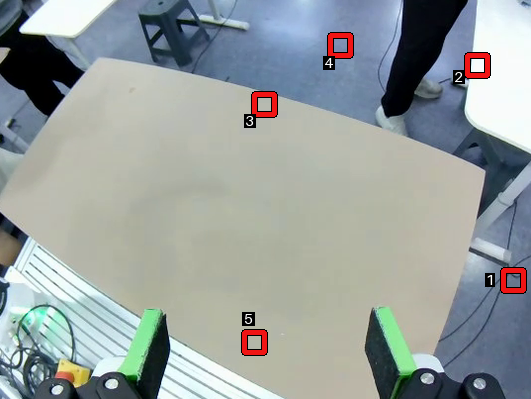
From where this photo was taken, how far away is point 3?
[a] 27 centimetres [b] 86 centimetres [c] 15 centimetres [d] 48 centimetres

b

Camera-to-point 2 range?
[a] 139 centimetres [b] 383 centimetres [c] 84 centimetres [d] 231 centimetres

c

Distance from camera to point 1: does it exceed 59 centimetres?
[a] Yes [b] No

a

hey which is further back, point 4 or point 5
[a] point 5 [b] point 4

b

